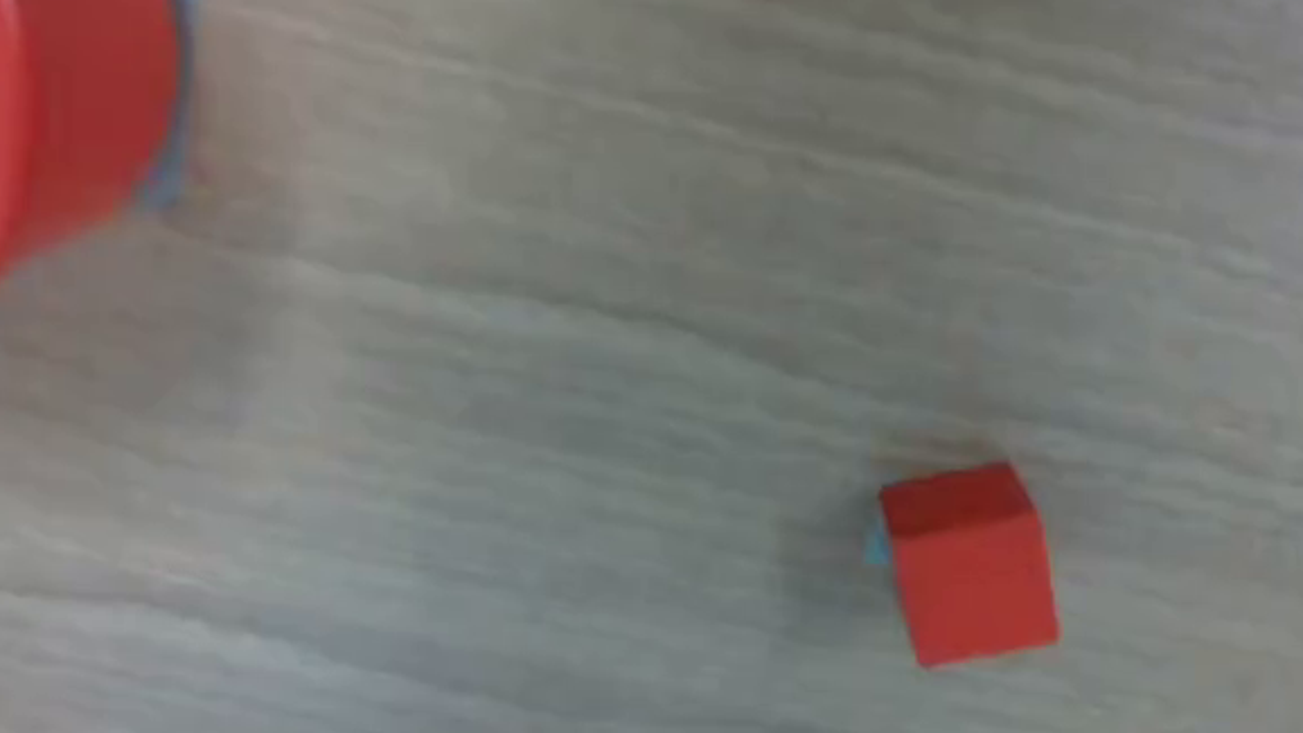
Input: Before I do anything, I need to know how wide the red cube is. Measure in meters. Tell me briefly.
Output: Just about 0.026 m.
